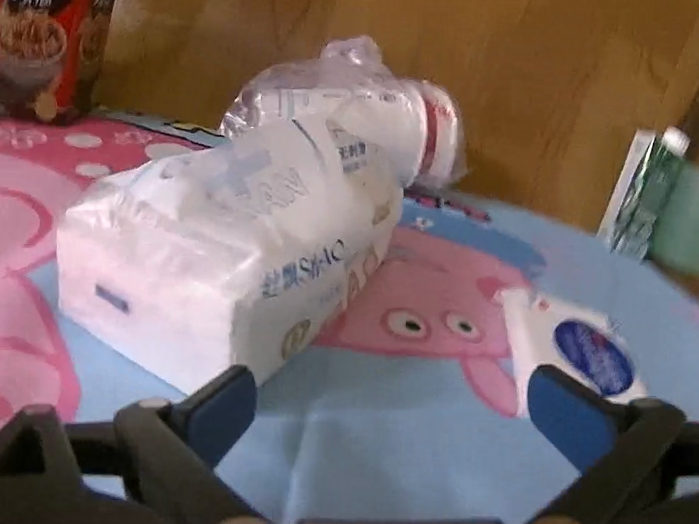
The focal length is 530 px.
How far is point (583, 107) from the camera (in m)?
0.494
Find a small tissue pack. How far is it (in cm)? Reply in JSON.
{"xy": [581, 351], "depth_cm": 24.2}
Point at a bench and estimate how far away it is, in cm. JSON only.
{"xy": [422, 472], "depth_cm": 16.6}
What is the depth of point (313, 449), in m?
0.160
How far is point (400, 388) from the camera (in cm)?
20.1
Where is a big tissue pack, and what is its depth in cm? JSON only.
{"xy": [222, 253], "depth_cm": 14.4}
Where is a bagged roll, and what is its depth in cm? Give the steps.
Location: (386, 118)
Edge pixels: (257, 75), (463, 133)
Size in pixels = √((463 − 257)² + (133 − 75)²) = 214 px
Actual size ≈ 16.2 cm
Distance = focal length × actual size / size in pixels = 530 × 16.2 / 214 = 40.1 cm
